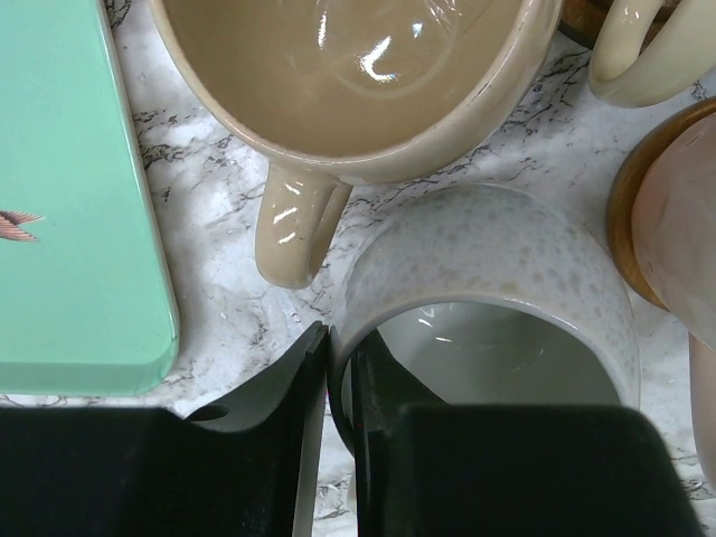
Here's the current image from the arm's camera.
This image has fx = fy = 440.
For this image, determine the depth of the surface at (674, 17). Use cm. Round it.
9 cm

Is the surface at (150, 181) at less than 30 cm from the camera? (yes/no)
yes

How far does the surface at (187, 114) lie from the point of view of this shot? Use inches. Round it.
8 in

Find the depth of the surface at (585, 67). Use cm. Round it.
16 cm

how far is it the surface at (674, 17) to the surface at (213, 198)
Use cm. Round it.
18 cm

